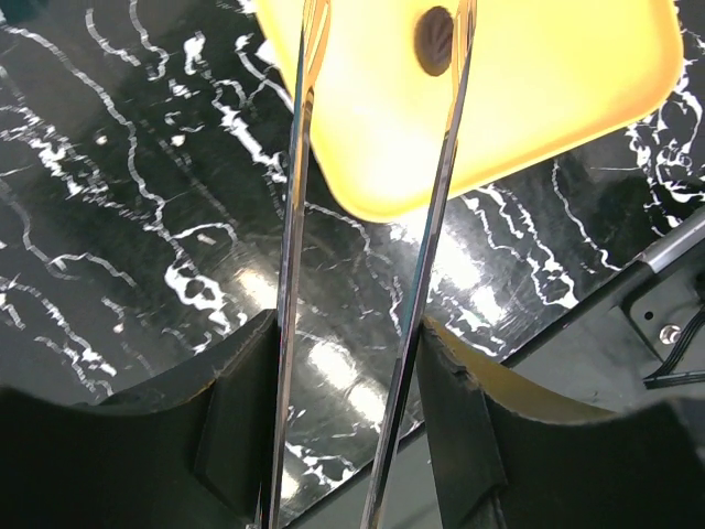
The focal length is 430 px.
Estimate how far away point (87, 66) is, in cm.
26.1
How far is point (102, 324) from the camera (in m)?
0.297
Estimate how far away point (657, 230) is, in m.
0.285
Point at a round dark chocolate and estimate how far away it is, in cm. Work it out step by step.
Location: (435, 39)
Edge pixels: (413, 39), (451, 42)
Span in the image = sqrt((451 - 413)^2 + (42 - 39)^2) = 38 px
True span ≈ 2.2 cm
Distance from the camera = focal length * true span / span in the image = 430 * 2.2 / 38 = 24.9 cm
